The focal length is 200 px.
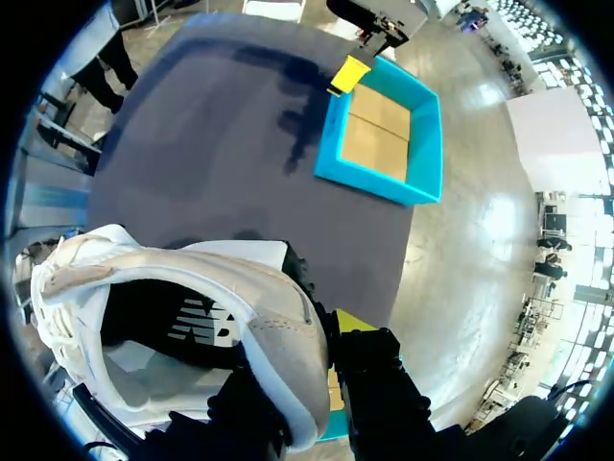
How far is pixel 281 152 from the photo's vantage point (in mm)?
450

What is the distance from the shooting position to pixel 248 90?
0.407 metres

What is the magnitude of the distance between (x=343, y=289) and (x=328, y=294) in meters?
0.044

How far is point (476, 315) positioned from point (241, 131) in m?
3.444

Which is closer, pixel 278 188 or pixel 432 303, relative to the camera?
pixel 278 188

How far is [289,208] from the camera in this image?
18.32 inches

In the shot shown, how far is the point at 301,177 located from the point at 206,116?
11.74 inches

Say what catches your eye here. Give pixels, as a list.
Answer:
- insole [192,322]

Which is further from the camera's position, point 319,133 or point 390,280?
point 390,280

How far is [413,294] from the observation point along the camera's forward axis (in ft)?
5.467

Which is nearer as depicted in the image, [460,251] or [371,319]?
[371,319]

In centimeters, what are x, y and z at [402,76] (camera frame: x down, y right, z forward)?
(-46.7, 23.9, 41.7)

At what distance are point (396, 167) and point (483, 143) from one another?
116.88 inches

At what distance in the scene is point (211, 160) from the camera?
0.397 m

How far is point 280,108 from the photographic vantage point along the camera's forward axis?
43.9 cm

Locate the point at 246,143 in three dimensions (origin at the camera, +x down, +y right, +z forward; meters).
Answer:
(-0.220, -0.177, 0.421)

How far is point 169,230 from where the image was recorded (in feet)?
1.226

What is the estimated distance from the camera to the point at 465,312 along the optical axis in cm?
206.8
